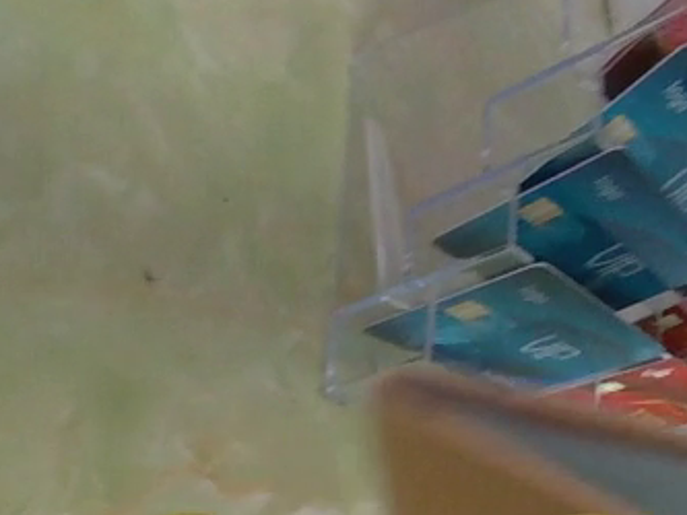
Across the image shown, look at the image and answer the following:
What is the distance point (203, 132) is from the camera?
0.616ft

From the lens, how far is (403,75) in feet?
0.85

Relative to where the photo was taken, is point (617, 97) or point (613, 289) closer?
point (617, 97)

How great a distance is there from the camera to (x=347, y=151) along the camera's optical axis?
23.0 cm

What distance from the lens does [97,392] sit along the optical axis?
15.5 cm

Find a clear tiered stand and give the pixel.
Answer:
(440,87)

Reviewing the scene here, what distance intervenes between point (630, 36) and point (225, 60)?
3.80 inches

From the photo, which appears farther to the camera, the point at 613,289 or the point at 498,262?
the point at 613,289

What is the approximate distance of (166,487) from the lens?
16.3cm

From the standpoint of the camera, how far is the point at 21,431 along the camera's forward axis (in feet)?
0.47

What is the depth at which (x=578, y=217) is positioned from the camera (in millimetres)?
207

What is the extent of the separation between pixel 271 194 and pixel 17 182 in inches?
2.64

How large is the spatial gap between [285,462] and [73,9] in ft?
0.36

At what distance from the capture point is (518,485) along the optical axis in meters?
0.12

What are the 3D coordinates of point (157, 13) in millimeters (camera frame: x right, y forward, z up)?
(-42, 183, 55)

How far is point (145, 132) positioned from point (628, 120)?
0.376 ft

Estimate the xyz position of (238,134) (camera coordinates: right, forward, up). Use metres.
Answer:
(-0.025, 0.197, 0.030)

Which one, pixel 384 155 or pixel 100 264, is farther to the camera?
pixel 384 155
